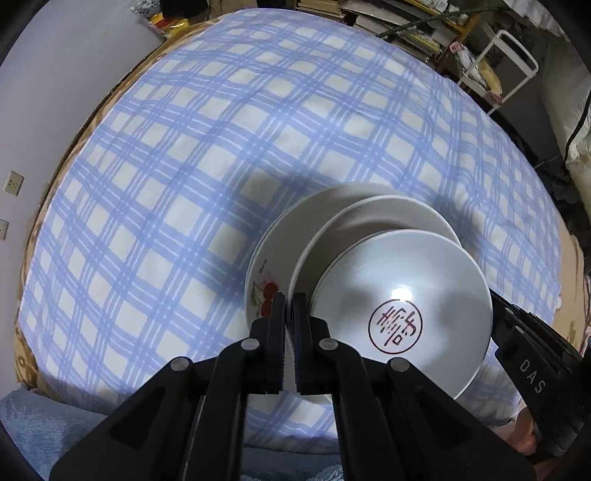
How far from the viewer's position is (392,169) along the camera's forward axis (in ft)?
0.69

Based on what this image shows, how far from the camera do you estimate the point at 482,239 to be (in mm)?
212

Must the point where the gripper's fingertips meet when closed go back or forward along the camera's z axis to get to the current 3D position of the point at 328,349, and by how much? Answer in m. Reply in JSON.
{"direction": "back", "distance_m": 0.055}

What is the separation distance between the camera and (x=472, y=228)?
8.34 inches

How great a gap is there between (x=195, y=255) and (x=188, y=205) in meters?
0.05

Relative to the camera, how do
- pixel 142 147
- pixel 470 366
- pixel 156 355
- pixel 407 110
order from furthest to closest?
pixel 407 110, pixel 142 147, pixel 156 355, pixel 470 366

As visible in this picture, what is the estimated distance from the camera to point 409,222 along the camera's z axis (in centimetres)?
14.0

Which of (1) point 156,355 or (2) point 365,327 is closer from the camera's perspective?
(2) point 365,327

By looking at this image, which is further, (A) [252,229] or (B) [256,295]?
(A) [252,229]

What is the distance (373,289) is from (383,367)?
0.08 metres

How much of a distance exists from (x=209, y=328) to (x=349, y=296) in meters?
0.12

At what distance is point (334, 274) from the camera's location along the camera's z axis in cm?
12.3

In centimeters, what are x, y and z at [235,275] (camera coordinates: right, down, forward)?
(-4.8, 2.9, 18.8)

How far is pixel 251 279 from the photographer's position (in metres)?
0.15

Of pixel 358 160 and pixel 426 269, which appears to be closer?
pixel 426 269

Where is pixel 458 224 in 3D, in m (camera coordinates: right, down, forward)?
(0.189, -0.019, 0.210)

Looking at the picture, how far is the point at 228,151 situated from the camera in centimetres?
20.0

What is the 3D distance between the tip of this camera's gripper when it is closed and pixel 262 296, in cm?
2.9

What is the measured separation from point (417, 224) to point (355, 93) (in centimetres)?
18.7

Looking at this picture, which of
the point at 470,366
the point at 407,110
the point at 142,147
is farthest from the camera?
the point at 407,110

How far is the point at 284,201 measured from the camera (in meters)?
0.20

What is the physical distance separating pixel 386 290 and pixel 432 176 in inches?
6.29

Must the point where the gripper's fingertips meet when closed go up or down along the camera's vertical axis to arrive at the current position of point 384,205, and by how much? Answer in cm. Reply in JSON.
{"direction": "up", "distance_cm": 5.7}

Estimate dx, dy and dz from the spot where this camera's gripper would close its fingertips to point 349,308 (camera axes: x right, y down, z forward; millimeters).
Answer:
(37, 8, 8)

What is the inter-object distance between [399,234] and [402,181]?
0.397 feet

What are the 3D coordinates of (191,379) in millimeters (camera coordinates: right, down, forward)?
(-34, 47, 61)

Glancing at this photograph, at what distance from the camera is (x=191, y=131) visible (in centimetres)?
20.4
